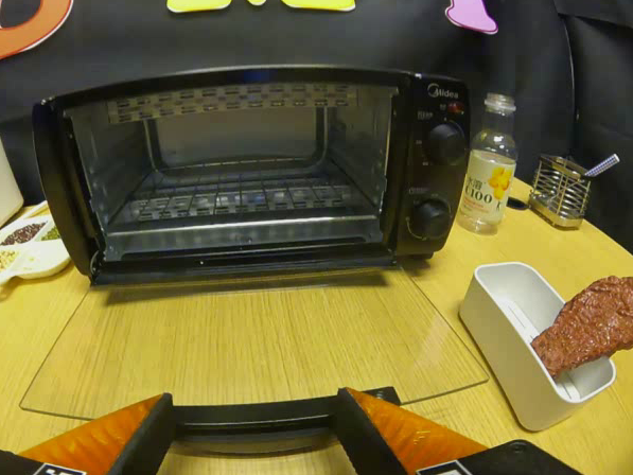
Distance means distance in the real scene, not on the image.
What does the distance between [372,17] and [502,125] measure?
15.15 inches

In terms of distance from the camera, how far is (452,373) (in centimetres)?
20.4

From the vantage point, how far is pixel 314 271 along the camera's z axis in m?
0.286

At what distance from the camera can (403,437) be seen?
97mm

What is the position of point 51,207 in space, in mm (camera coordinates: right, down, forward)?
(-209, -32, 210)

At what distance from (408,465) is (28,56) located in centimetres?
73.8

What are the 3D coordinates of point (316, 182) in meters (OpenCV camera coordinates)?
(0.001, -0.071, 0.383)

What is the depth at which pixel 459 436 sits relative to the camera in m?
0.093

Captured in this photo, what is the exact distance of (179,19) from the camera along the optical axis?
423 millimetres

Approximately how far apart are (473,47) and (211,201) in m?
0.679

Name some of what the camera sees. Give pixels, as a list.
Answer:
- black electric oven (240,165)
- white dish (515,315)
- wire holder (560,190)
- clear bottle (491,165)

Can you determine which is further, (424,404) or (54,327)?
(54,327)

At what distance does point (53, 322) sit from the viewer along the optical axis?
0.216 metres

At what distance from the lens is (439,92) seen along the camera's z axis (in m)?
0.221

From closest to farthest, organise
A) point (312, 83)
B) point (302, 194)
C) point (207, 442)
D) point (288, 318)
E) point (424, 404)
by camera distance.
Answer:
1. point (207, 442)
2. point (424, 404)
3. point (312, 83)
4. point (288, 318)
5. point (302, 194)

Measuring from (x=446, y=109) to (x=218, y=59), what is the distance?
1.379ft

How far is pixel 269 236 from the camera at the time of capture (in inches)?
11.43
